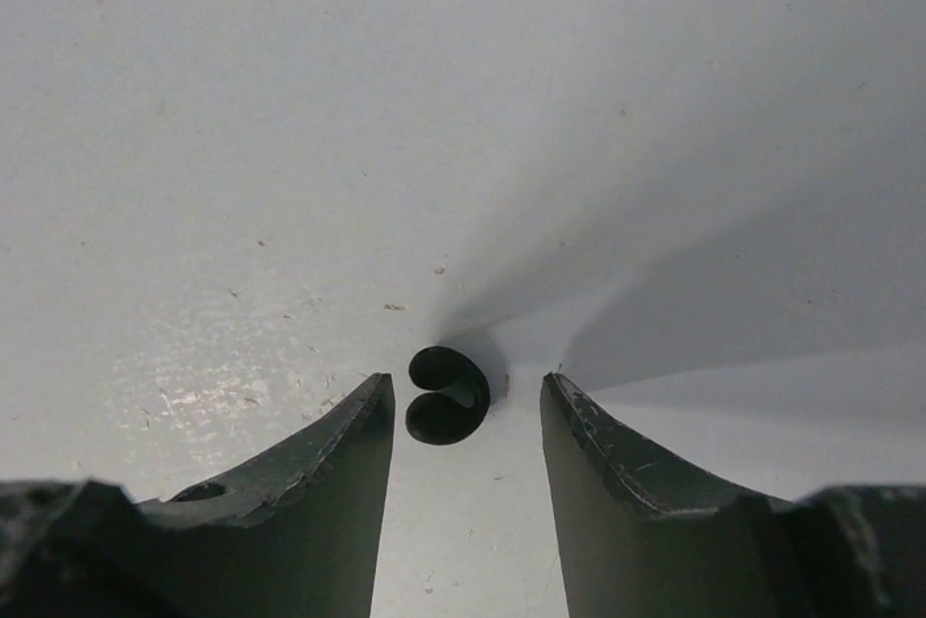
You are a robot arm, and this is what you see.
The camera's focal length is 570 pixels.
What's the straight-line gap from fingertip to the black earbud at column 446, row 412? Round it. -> It measures 1cm.
